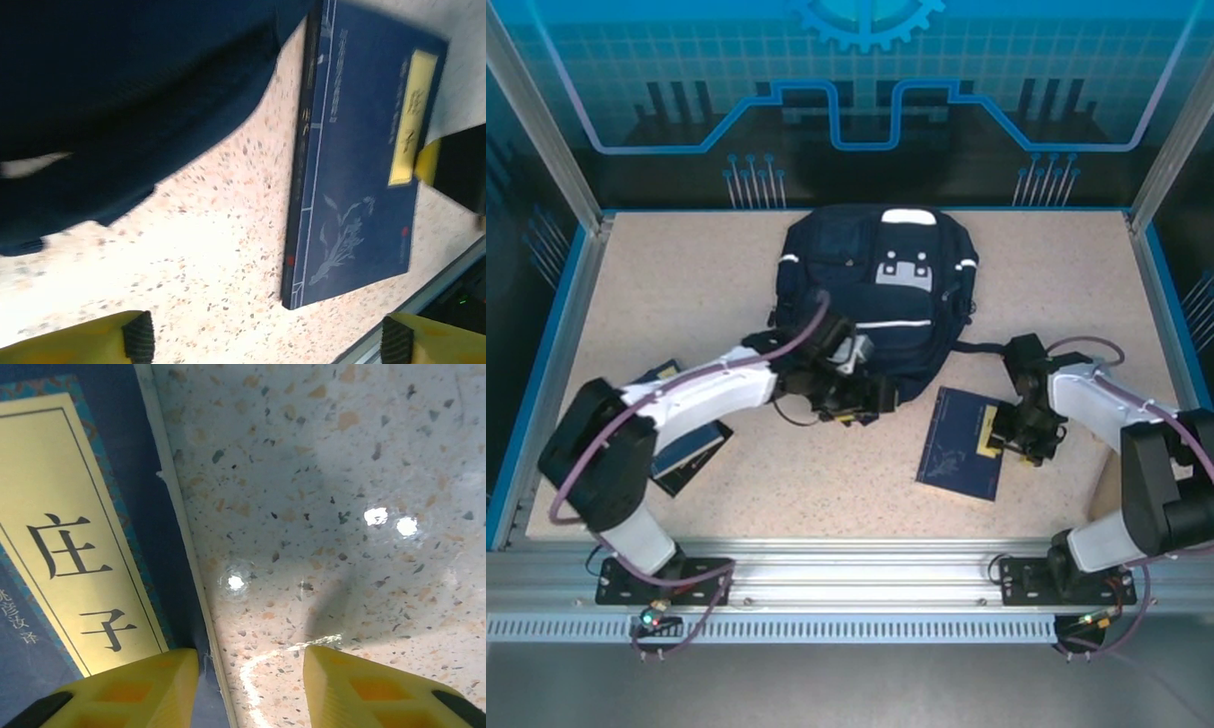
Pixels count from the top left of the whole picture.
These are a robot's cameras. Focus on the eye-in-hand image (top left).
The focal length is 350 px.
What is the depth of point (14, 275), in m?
0.136
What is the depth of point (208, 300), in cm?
19.6
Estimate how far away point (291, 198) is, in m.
0.214
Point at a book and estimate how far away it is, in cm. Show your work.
Pixel: (359, 157)
Edges: (351, 290), (379, 12)
Apparent size = sqrt((379 - 351)**2 + (290 - 12)**2) = 279 px
Real size ~ 18.5 cm
Depth = focal length * real size / apparent size = 350 * 18.5 / 279 = 23.2 cm
